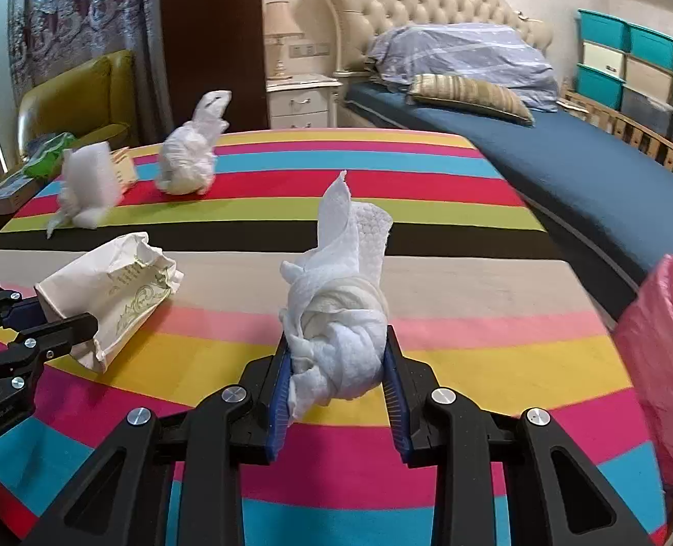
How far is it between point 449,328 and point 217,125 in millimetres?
309

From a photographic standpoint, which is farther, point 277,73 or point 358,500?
point 277,73

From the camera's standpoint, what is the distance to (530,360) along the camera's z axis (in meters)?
0.159

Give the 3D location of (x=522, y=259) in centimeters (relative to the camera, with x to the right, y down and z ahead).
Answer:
(15.2, -0.9, 22.6)

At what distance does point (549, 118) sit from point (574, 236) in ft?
3.940

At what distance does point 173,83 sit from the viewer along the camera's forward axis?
24.61 inches

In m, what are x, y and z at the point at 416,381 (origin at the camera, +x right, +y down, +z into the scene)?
(0.024, 0.033, 0.090)

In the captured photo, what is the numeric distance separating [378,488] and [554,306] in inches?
6.81

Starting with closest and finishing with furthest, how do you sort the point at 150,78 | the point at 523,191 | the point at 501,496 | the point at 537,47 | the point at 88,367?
the point at 501,496 < the point at 88,367 < the point at 523,191 < the point at 150,78 < the point at 537,47

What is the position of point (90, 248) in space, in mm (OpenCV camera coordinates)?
(-245, -21, 244)

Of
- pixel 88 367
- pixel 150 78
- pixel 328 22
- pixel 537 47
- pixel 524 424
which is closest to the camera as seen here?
pixel 524 424

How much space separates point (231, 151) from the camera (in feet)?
1.326

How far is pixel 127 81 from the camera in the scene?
3.828ft

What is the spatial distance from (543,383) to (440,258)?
11.9 cm

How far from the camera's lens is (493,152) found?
31.68 inches

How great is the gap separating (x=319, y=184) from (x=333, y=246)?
199 mm

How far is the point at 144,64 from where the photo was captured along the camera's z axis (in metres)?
1.210

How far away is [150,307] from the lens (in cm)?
16.6

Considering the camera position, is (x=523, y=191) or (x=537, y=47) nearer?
(x=523, y=191)

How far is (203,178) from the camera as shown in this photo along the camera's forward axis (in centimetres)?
29.1

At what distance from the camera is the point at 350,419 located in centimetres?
14.0

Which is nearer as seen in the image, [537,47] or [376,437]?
[376,437]

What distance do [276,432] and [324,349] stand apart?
3.4cm
